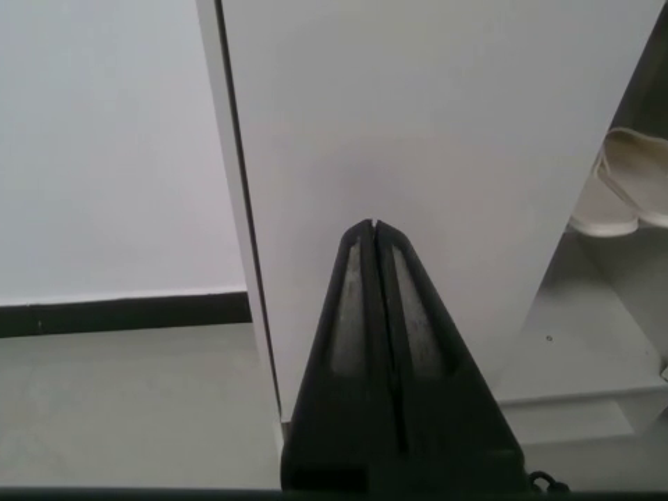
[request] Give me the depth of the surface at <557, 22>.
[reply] Around 0.252 metres
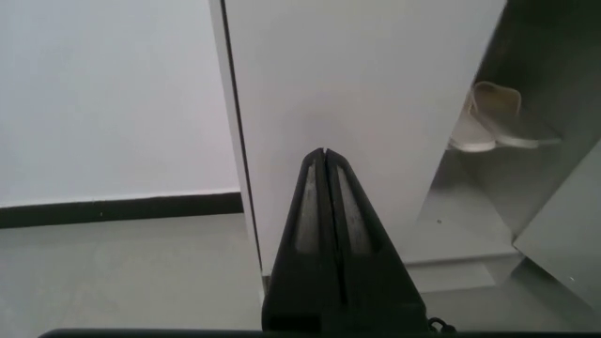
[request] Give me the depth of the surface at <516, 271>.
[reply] Around 0.728 metres
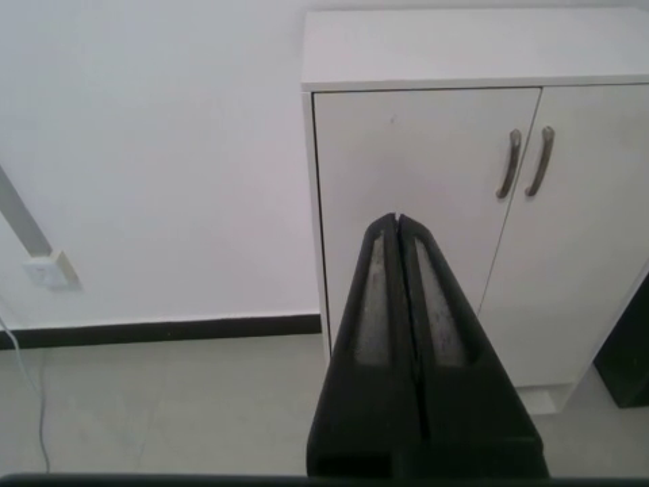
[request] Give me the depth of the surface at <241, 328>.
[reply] Around 1.165 metres
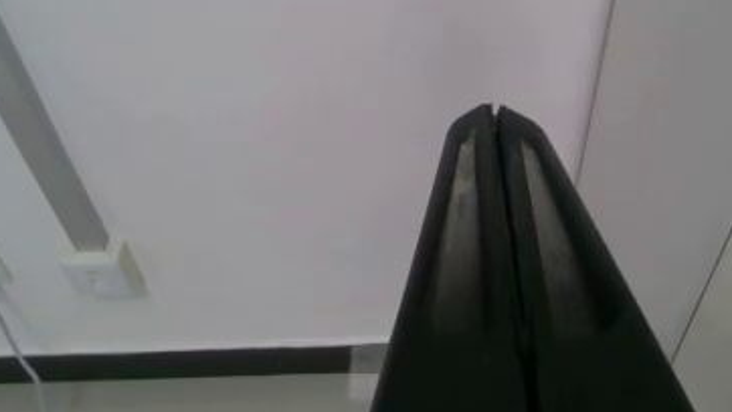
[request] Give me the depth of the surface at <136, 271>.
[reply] Around 0.914 metres
